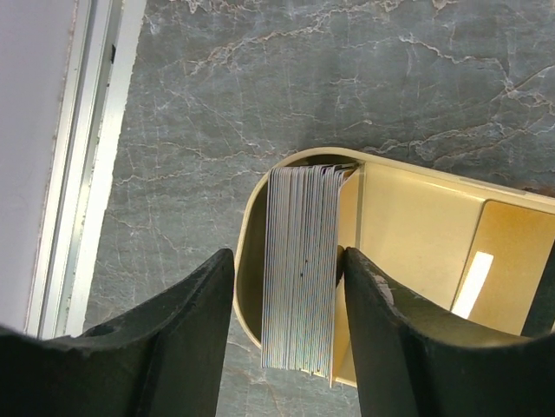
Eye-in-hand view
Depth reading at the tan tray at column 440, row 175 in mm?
167 mm.
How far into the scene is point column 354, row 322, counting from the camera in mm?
118 mm.
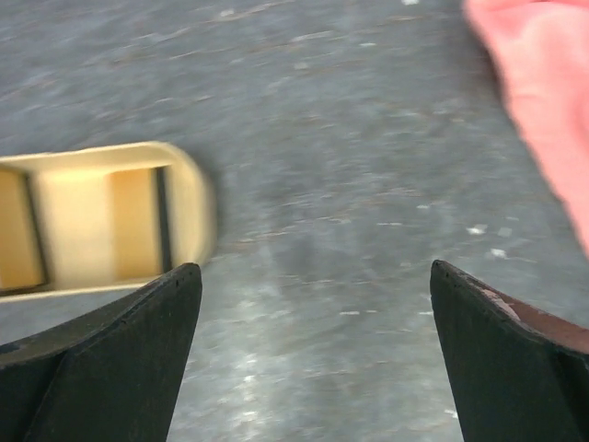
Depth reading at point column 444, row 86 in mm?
324 mm.
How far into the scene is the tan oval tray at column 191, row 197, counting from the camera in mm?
317 mm.
